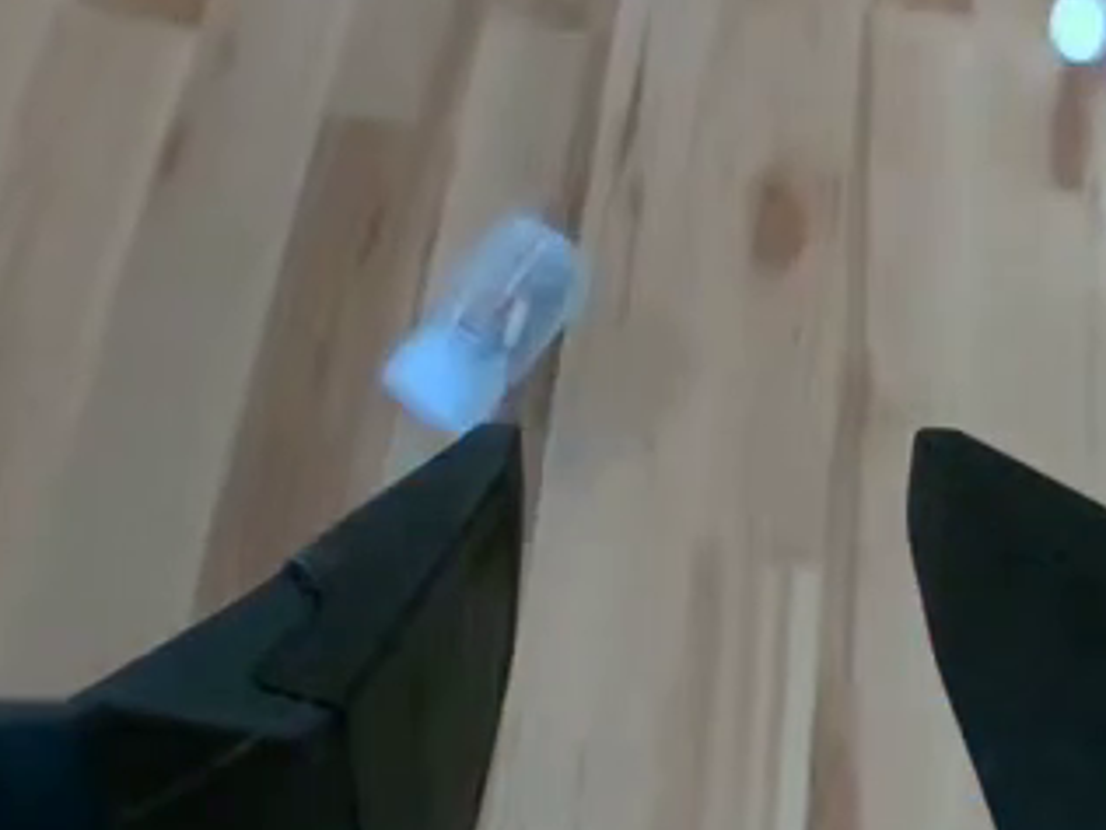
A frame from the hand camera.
- Should a gripper that must stay clear of the pink bottle seen at 1104,15 avoid moving right from the white cap seen at 442,369, as seen by the camera?
- Yes
- Suppose the image were accidentally flipped horizontally. Would the pink bottle seen at 1104,15 then show up to the right or left of the white cap seen at 442,369?
- Left
